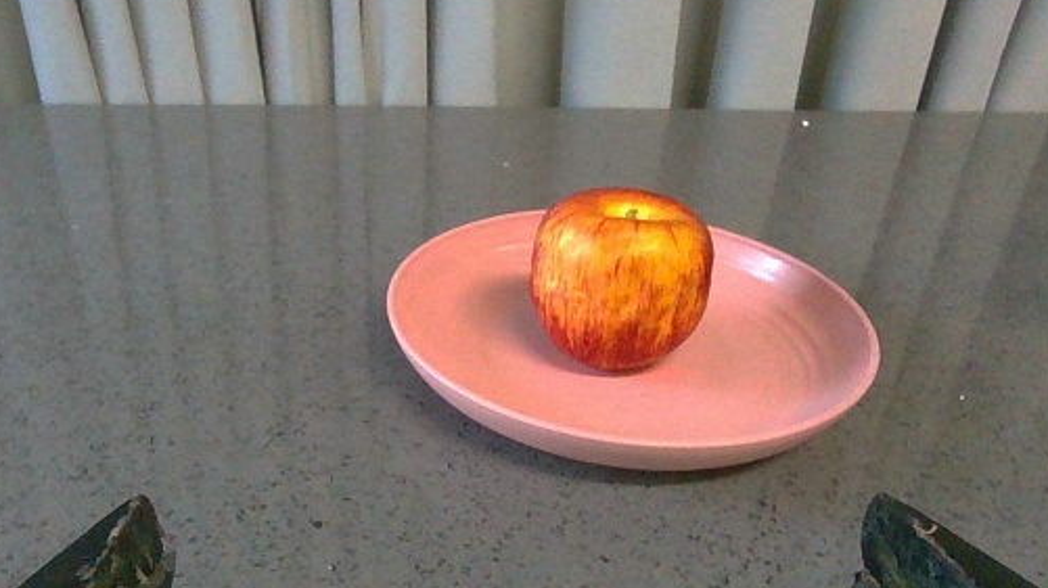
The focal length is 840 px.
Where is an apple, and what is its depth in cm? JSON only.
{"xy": [624, 256], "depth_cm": 30.2}
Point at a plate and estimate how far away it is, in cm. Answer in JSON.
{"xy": [779, 360], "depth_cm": 34.4}
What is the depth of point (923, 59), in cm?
69.8
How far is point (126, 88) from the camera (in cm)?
70.7
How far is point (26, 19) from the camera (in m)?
0.683
